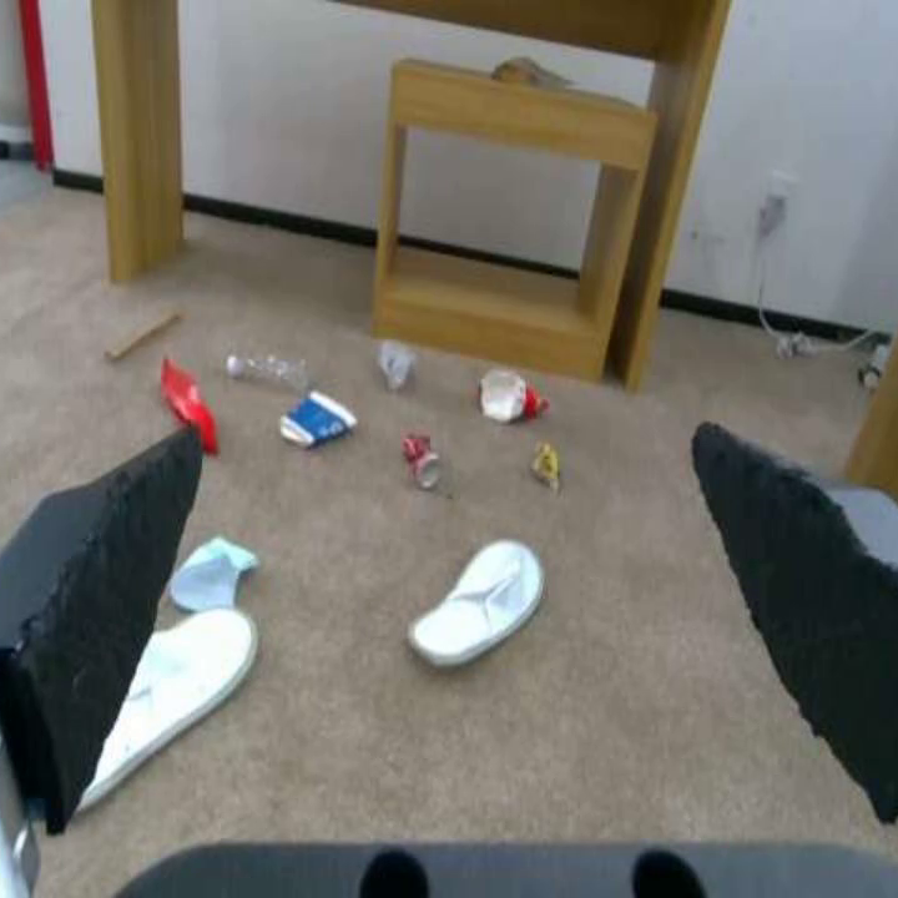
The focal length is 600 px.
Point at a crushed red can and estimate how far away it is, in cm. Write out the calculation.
Location: (423, 459)
Edges: (413, 434), (433, 488)
Size in pixels = √((433 - 413)² + (488 - 434)²) = 58 px
True size ≈ 10.0 cm
Distance = focal length × true size / size in pixels = 600 × 10.0 / 58 = 103.4 cm
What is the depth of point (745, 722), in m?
0.78
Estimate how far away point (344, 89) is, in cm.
192.5
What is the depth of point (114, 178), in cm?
146.2
